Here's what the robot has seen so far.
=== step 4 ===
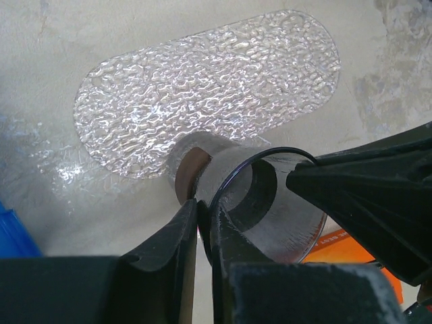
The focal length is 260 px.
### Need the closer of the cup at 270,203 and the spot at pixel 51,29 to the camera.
the cup at 270,203

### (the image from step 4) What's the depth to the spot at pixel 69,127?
approximately 228 mm

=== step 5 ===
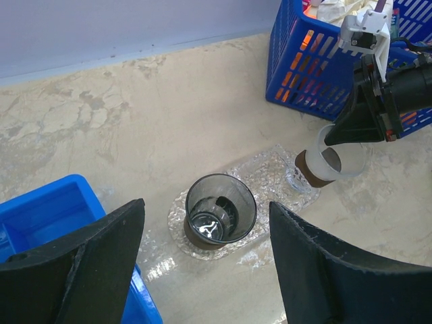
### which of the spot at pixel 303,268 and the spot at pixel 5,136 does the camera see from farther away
the spot at pixel 5,136

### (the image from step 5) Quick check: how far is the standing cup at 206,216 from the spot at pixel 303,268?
approximately 283 mm

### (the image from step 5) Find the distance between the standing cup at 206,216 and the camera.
approximately 366 mm

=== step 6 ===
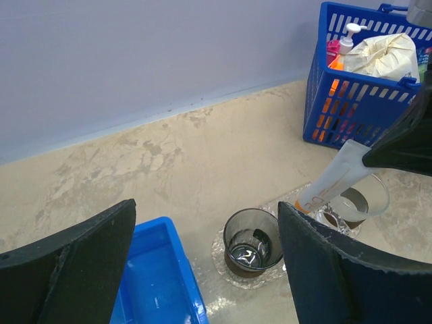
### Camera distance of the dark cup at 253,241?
approximately 404 mm

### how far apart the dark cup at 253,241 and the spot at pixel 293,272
approximately 297 mm

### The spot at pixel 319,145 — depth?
approximately 593 mm

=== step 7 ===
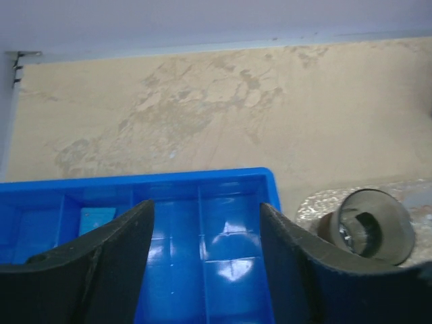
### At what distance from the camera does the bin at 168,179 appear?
approximately 308 mm

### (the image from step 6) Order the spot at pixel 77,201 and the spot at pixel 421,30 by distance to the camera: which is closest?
the spot at pixel 77,201

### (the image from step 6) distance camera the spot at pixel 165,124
approximately 603 mm

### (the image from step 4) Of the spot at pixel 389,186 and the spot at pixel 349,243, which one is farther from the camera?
the spot at pixel 349,243

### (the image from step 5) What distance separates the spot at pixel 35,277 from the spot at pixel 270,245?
approximately 381 mm

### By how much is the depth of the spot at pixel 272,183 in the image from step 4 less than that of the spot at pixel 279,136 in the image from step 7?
244 mm

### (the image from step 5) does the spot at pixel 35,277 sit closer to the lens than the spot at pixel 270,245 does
yes

